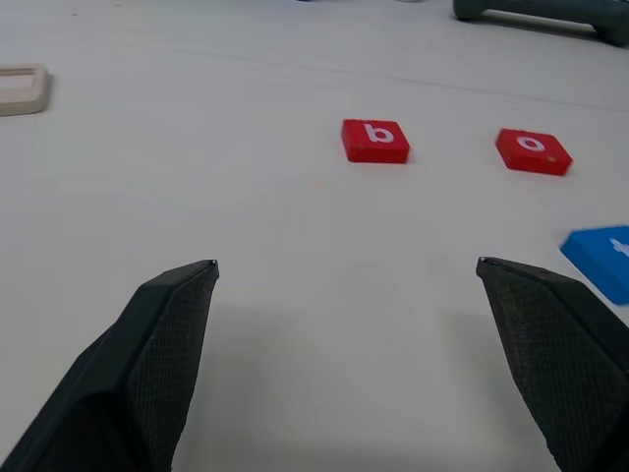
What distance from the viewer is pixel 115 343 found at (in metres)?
0.06

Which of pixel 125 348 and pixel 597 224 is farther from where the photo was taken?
pixel 597 224

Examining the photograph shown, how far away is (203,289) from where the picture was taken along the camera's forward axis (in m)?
0.09

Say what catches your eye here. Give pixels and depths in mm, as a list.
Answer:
- loose blocks (375, 141): 196 mm

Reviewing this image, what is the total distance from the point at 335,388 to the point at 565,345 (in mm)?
59

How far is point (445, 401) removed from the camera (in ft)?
0.34

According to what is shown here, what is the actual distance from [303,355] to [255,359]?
0.046ft

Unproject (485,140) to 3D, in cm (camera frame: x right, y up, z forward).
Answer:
(10.4, 5.7, 22.8)

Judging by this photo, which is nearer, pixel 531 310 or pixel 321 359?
pixel 531 310

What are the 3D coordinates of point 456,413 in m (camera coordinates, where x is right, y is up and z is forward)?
(0.039, -0.047, 0.102)

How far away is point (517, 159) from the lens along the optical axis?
203 mm

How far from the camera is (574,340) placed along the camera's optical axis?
67mm

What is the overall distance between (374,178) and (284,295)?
89 mm

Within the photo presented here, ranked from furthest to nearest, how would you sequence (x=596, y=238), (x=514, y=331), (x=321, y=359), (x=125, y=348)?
1. (x=596, y=238)
2. (x=321, y=359)
3. (x=514, y=331)
4. (x=125, y=348)

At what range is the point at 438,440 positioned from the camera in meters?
0.10

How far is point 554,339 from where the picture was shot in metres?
0.07

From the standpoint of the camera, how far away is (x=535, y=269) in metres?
0.09

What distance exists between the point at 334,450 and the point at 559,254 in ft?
0.41
